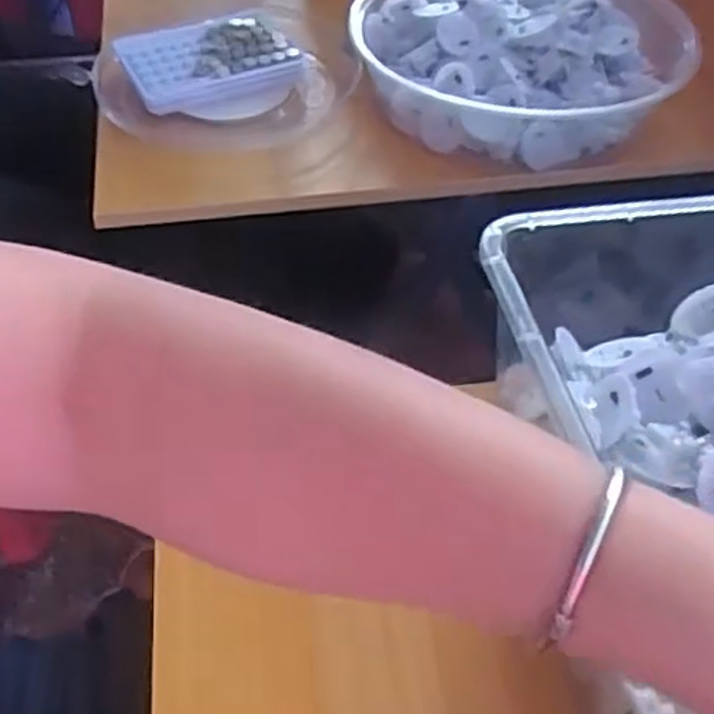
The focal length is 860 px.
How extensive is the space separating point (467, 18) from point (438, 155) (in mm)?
117

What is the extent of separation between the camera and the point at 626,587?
218 millimetres

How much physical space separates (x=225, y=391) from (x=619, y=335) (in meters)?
0.25

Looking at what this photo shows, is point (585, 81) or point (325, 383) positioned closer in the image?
point (325, 383)

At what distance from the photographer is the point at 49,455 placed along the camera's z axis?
26.9cm

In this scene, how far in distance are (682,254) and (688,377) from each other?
0.08 m

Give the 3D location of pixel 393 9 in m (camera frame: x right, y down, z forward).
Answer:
(0.027, -0.266, 0.643)

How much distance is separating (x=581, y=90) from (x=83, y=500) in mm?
484

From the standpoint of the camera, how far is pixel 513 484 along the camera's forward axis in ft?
0.76

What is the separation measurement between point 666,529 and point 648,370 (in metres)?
0.18

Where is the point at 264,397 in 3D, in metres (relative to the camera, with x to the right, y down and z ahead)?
(-0.027, 0.011, 0.250)

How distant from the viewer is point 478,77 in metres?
0.60

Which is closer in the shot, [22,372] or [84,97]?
[22,372]

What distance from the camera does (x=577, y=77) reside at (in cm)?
62.3

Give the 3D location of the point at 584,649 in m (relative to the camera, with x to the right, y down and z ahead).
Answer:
(0.055, 0.071, 0.227)

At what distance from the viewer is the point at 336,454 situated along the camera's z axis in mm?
246

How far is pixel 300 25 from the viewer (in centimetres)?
71.8

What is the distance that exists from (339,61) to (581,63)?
0.21 m

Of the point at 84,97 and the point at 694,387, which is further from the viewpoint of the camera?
the point at 84,97

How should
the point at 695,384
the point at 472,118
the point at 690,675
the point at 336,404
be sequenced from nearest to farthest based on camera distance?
1. the point at 690,675
2. the point at 336,404
3. the point at 695,384
4. the point at 472,118

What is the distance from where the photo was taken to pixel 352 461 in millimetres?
244

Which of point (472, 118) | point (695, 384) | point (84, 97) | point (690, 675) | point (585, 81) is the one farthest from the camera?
point (84, 97)

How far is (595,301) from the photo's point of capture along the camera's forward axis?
0.45 metres
